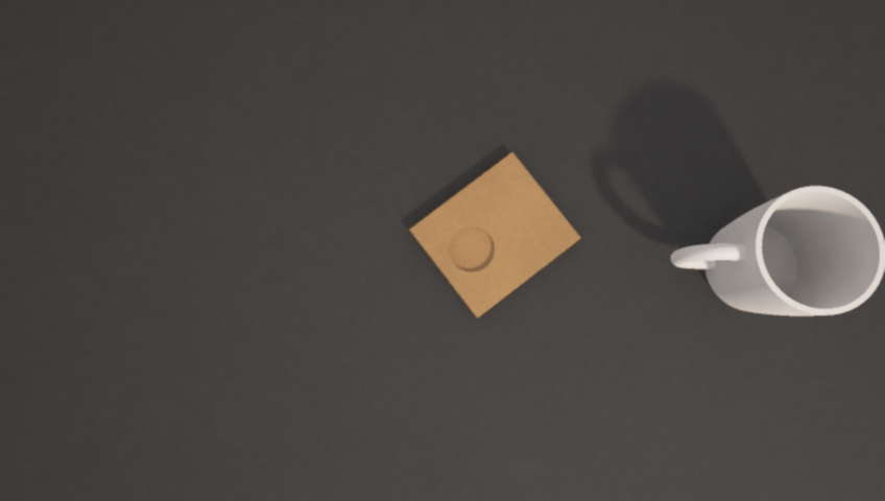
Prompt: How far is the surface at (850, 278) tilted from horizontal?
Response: 88 degrees

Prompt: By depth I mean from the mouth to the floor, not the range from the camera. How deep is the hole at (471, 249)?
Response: 0.3cm

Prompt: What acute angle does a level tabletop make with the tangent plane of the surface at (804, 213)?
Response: 87 degrees

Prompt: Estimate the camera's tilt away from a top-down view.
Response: 7 degrees

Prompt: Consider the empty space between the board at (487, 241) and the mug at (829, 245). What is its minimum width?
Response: 6.4cm

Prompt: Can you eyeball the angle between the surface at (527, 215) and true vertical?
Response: 90 degrees

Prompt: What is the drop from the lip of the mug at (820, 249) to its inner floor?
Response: 8.5cm

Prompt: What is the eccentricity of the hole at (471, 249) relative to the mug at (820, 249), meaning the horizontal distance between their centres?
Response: 20.4cm

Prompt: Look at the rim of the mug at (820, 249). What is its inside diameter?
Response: 7.1cm

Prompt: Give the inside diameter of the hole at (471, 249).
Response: 3.3cm

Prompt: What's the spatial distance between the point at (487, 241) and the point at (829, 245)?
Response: 22.8cm

